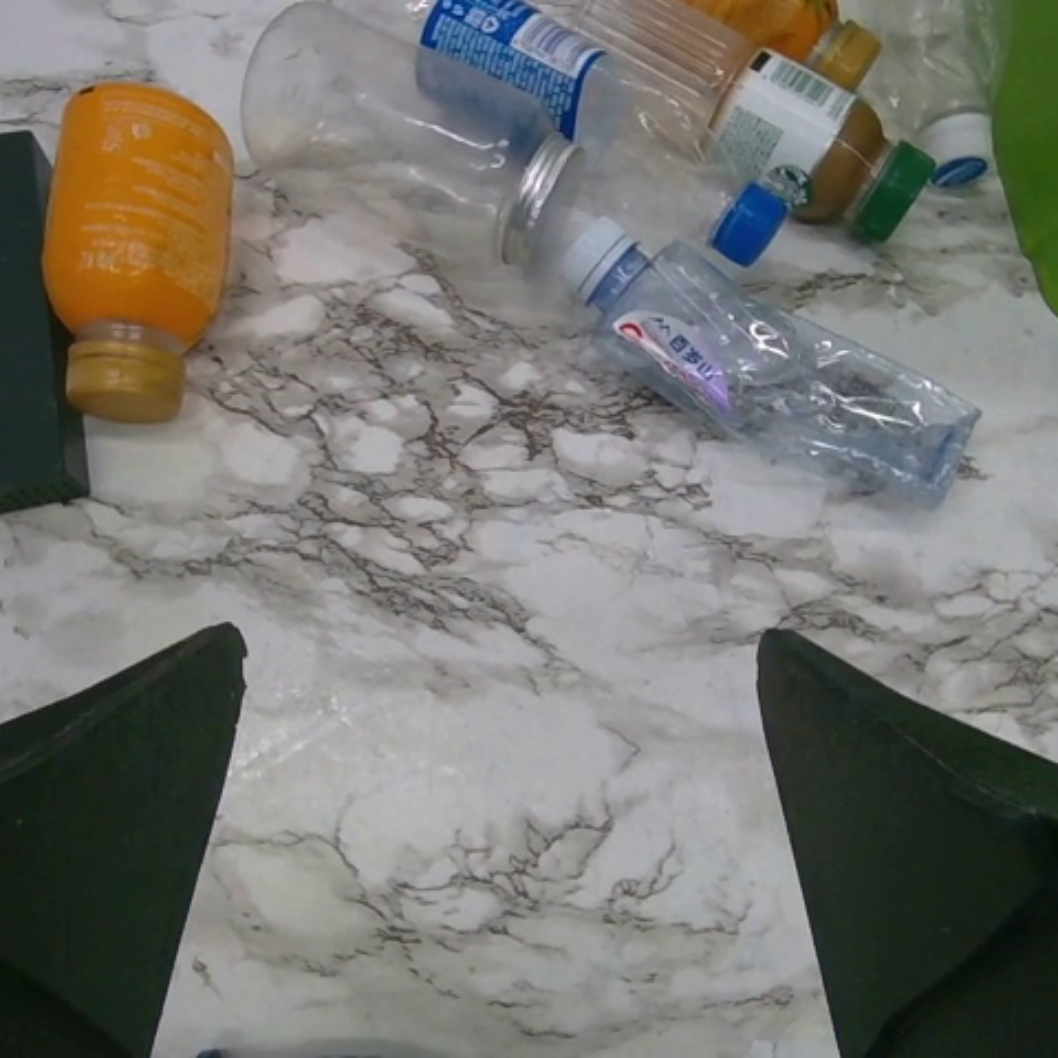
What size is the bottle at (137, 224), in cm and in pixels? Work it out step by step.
Real size ≈ 12.5 cm
Endpoints: (117, 419), (152, 86)
Size in pixels = √((152 - 117)² + (419 - 86)²) = 335 px
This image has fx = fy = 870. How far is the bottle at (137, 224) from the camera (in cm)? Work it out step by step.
Depth = focal length · real size / size in pixels = 870 · 12.5 / 335 = 32.5 cm
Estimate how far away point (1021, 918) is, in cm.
7.0
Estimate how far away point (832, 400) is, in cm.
35.5
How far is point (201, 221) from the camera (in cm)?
32.4
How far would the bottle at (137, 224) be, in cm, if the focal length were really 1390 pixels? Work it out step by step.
Depth = focal length · real size / size in pixels = 1390 · 12.5 / 335 = 51.9 cm
